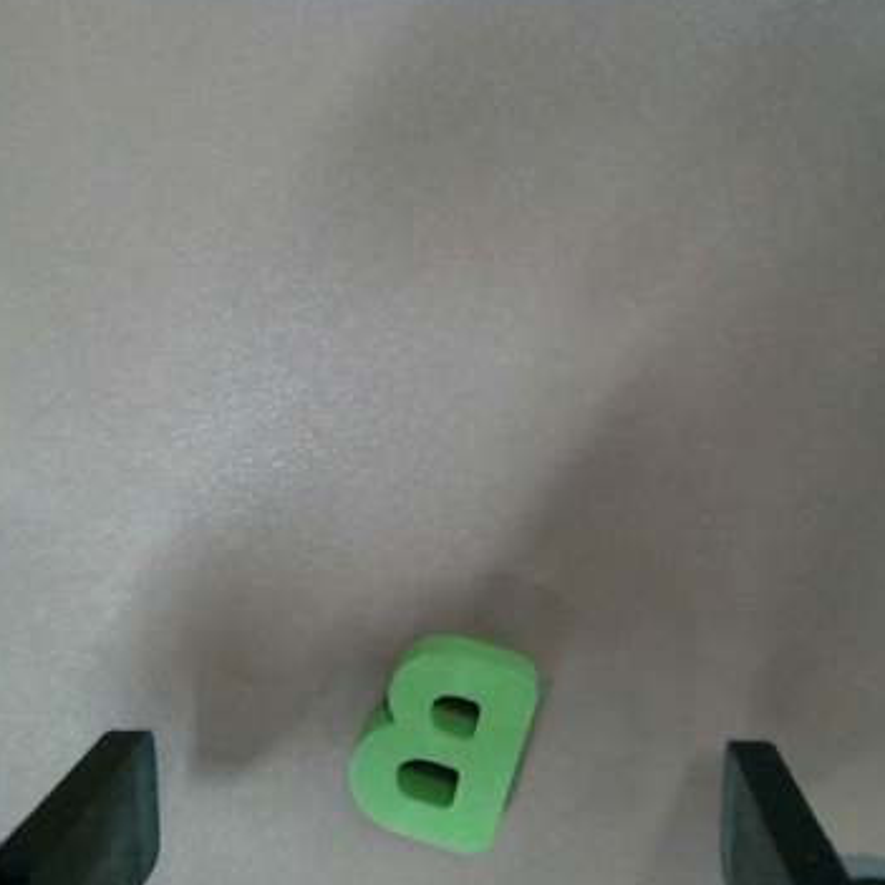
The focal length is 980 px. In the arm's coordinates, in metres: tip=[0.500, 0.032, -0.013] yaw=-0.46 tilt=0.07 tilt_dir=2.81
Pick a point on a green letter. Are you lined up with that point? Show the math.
Green letter: pixel (439, 750)
Going straight down, the gripper lands at: (440, 788)
Offset right in the picture ≈ 0.002 m
Offset up in the picture ≈ 0.012 m
Picture right, in the arm's axes = (cos(yaw), sin(yaw)) = (cos(-0.46), sin(-0.46)) = (0.896, -0.444)
Picture up, in the arm's axes = (-sin(yaw), cos(yaw)) = (0.444, 0.896)
Move = offset right * picture right + offset up * picture up = 0.002 * (0.896, -0.444) + 0.012 * (0.444, 0.896) = (0.007, 0.010) m
New position = tip + move = (0.500, 0.032) + (0.007, 0.010) = (0.507, 0.042) m
Distance to move = sqrt(0.007^2 + 0.010^2) = 0.012 m
Lined up (within 0.02 m)? 0.012 < 0.02, so yes
